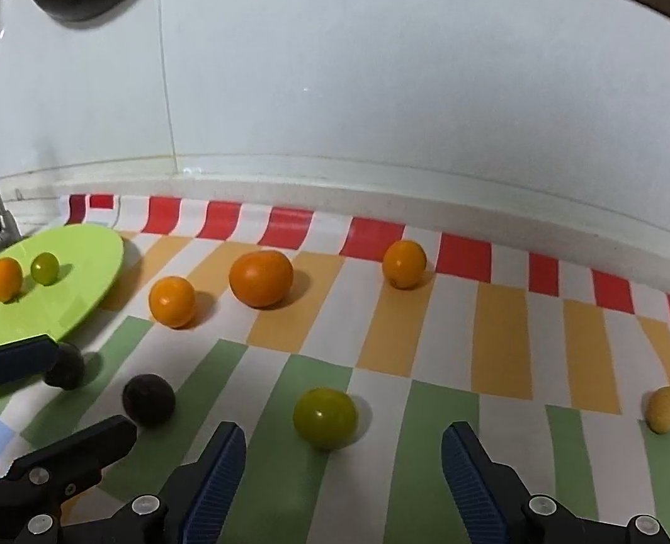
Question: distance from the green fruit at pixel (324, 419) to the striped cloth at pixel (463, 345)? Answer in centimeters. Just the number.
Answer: 11

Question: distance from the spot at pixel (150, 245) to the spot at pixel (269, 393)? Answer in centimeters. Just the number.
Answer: 21

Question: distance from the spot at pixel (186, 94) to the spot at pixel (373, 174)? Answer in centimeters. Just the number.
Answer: 19

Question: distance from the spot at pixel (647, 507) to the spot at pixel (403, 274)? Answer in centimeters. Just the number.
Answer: 21

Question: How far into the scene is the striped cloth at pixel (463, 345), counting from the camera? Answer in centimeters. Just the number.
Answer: 22

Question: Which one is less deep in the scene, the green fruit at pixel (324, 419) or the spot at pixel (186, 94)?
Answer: green fruit at pixel (324, 419)

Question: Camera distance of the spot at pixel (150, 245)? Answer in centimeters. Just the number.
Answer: 33

